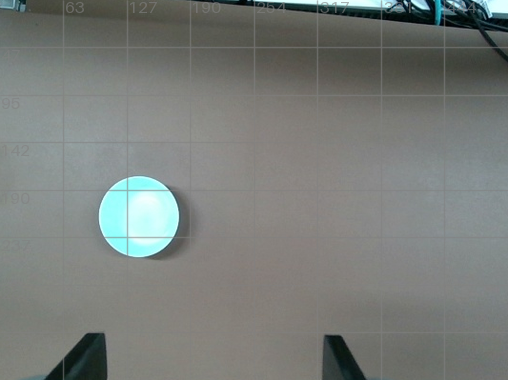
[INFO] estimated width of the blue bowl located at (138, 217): 12 cm
